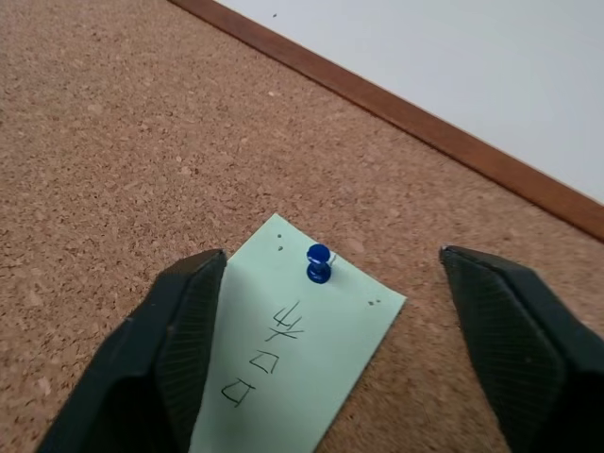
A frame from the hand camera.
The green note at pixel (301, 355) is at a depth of 99 mm.
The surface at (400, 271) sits 117 mm from the camera.
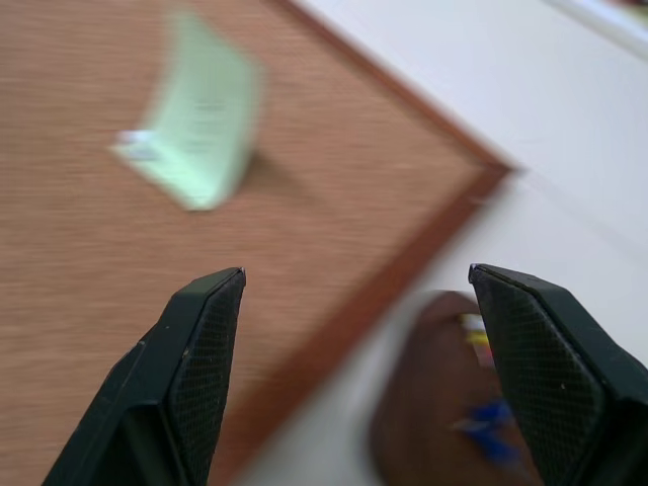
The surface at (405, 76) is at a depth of 275 mm.
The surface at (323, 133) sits 214 mm from the camera.
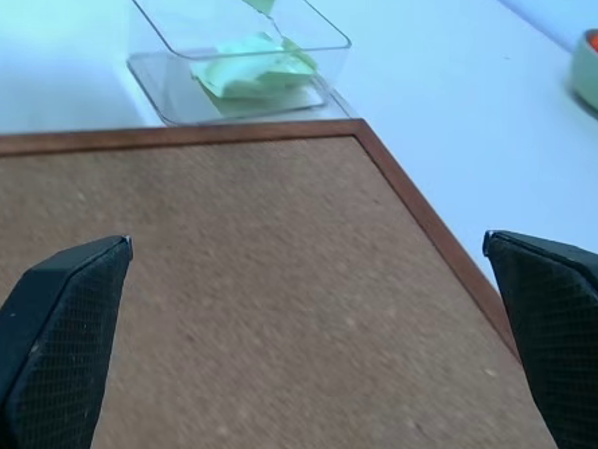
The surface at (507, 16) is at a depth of 709 mm.
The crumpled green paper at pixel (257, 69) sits 374 mm from the camera.
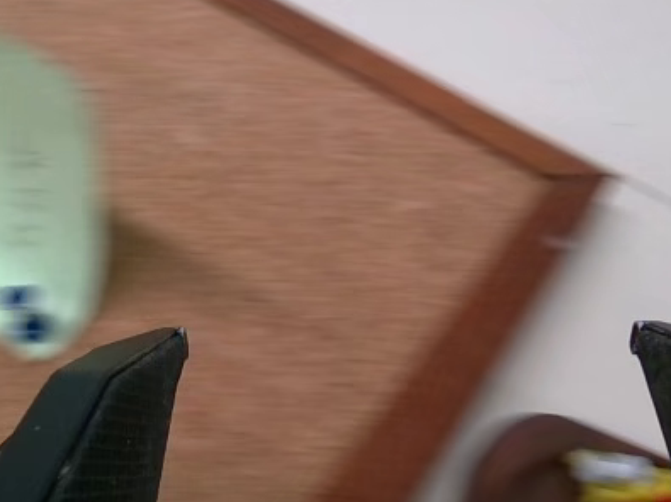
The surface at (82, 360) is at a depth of 83 mm.
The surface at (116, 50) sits 228 mm from the camera.
